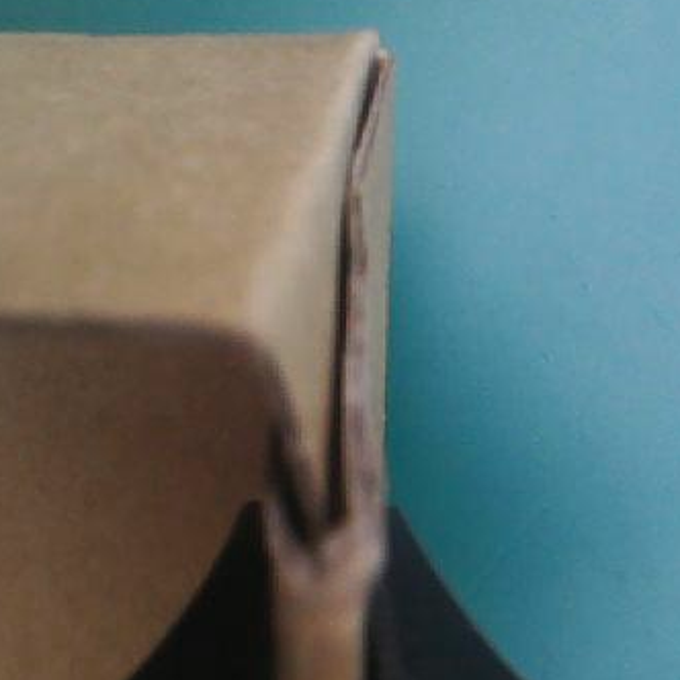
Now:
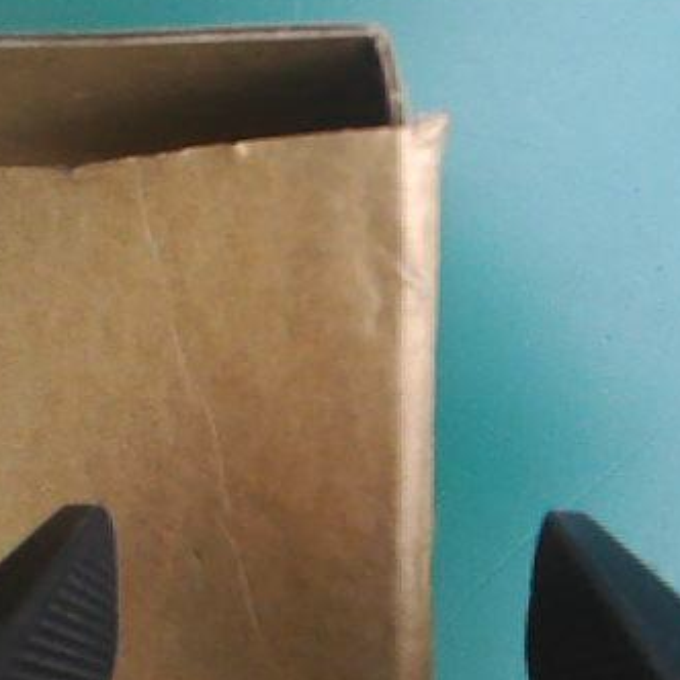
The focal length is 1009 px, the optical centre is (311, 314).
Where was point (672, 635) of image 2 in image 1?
on the gripper
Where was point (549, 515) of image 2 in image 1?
on the gripper
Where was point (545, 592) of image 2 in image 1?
on the gripper
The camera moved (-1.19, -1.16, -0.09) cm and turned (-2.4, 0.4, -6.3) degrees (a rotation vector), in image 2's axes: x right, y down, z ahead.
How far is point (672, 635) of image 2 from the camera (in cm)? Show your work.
Same point in image 1: it moves with the camera, so can't triangulate
Estimated depth ≈ 9.0 cm
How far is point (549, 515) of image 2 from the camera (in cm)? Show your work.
Same point in image 1: it moves with the camera, so can't triangulate
Estimated depth ≈ 11.8 cm
